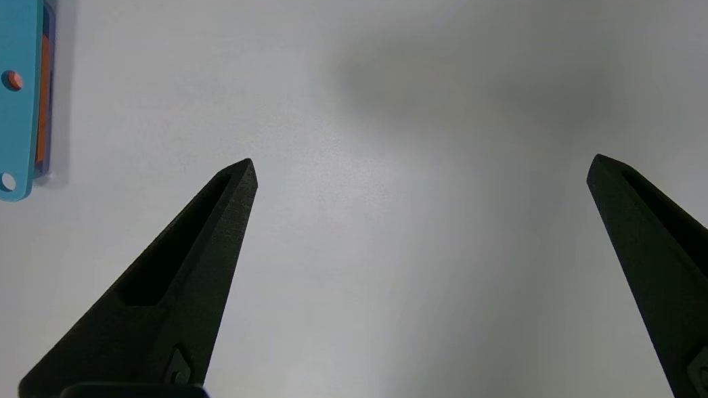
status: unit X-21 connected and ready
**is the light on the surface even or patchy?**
patchy, with soft shadows and brighter areas

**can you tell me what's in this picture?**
two black gripper fingers reach over a mostly empty pale surface, with a blue piece with round holes and some orange and purple under it at the top left edge.

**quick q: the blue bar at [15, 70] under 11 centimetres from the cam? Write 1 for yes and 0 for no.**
0

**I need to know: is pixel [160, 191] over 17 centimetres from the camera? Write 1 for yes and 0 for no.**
1

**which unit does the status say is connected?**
X-21

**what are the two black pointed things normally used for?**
gripping and picking things up

